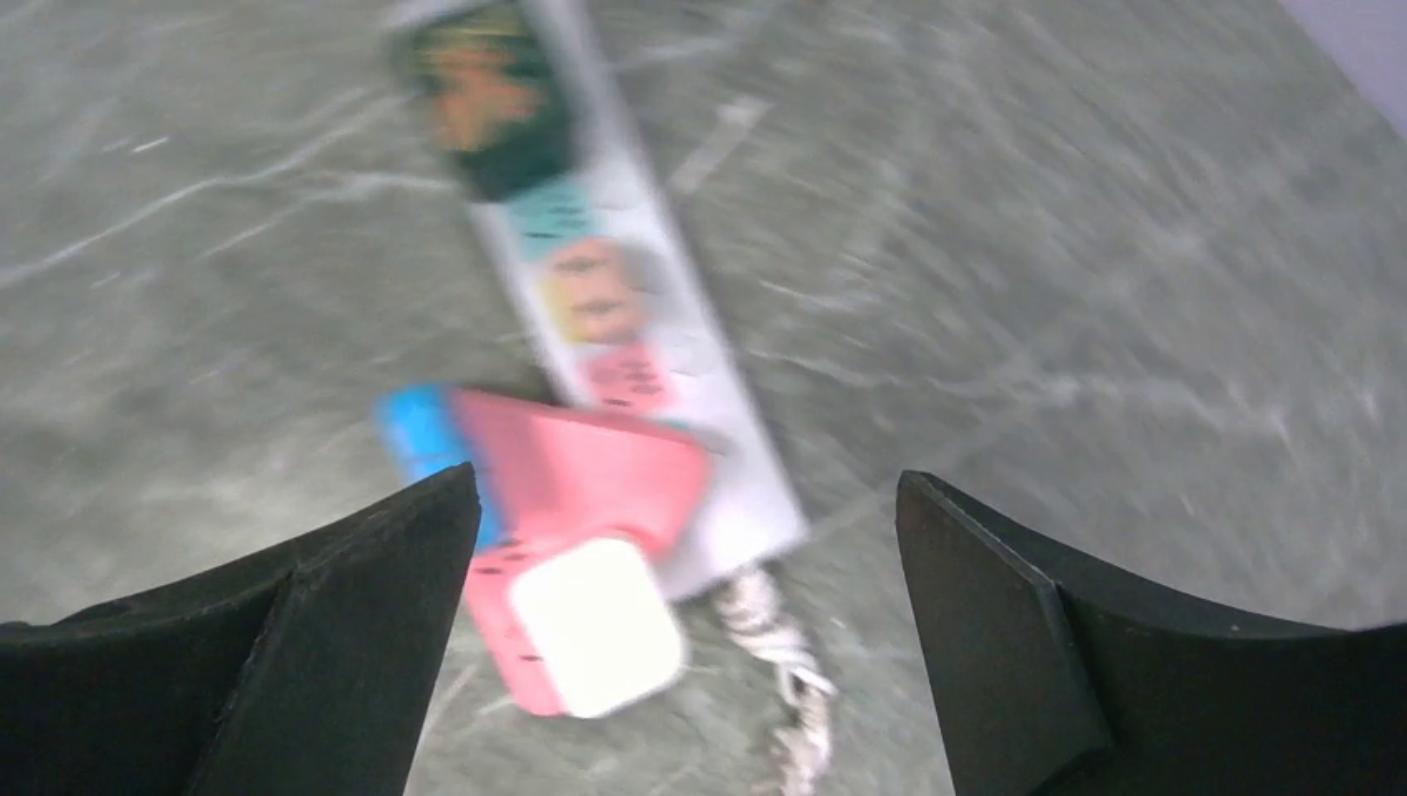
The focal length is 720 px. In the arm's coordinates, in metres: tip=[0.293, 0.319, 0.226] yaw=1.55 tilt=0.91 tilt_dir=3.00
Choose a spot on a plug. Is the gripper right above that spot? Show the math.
Plug: pixel (481, 92)
Going straight down, the gripper lands at: (651, 450)
Gap right in the image ≈ -0.065 m
Gap up in the image ≈ 0.137 m
Image right, in the arm's axes = (cos(yaw), sin(yaw)) = (cos(1.55), sin(1.55)) = (0.021, 1.000)
Image up, in the arm's axes = (-sin(yaw), cos(yaw)) = (-1.000, 0.021)
Move = gap right × image right + gap up × image up = -0.065 × (0.021, 1.000) + 0.137 × (-1.000, 0.021) = (-0.138, -0.062) m
Goal = tip + move = (0.293, 0.319) + (-0.138, -0.062) = (0.155, 0.257) m
Length of the move = √((-0.138)² + (-0.062)²) = 0.151 m
Lined up (within 0.02 m)? 0.151 ≥ 0.02, so no
